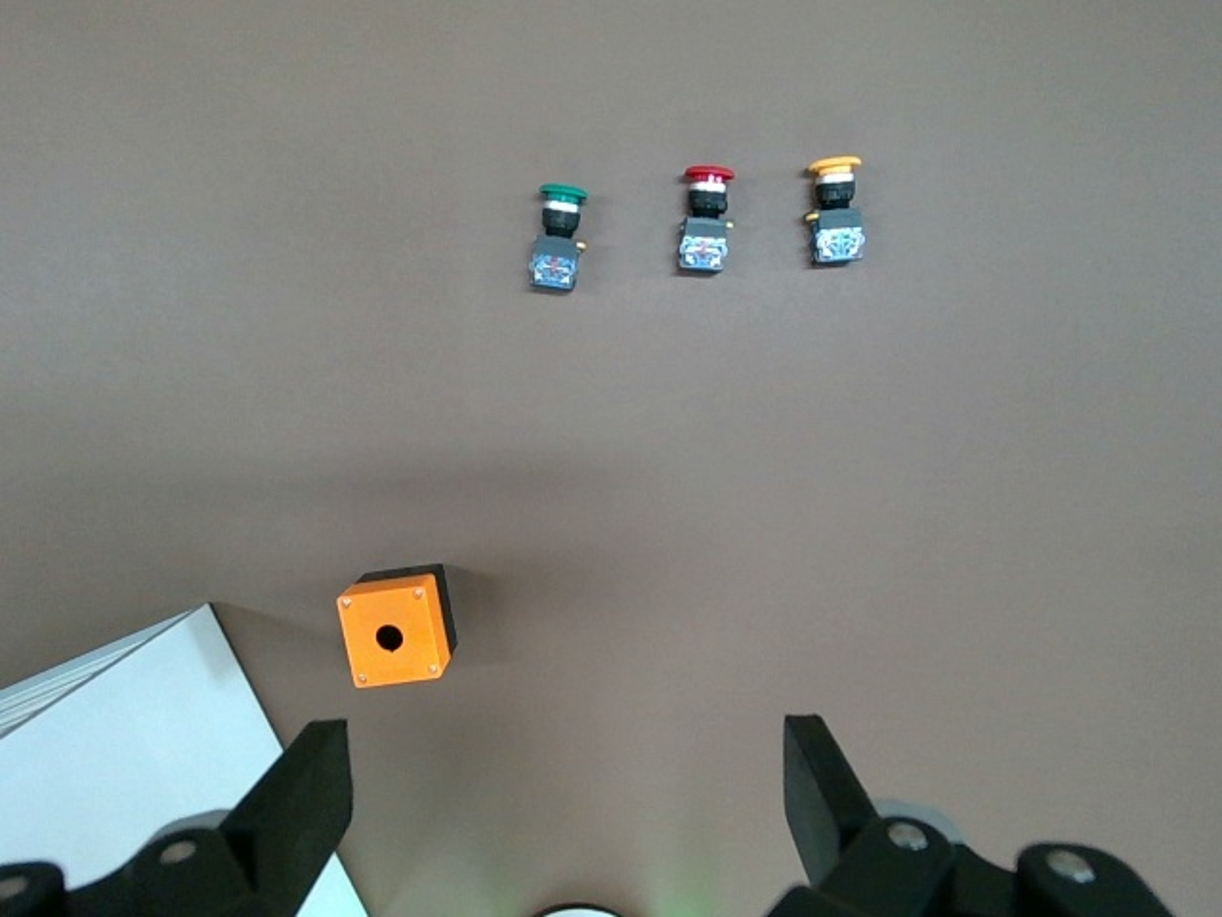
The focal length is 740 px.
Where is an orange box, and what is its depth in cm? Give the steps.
Location: (396, 619)
Edges: (344, 637), (451, 616)
Span in the image = sqrt((451 - 344)^2 + (637 - 616)^2) = 109 px
True span ≈ 8.5 cm
Distance = focal length * true span / span in the image = 740 * 8.5 / 109 = 57.7 cm
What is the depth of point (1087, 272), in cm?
59.1
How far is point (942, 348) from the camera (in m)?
0.60
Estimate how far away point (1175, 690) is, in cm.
65.0
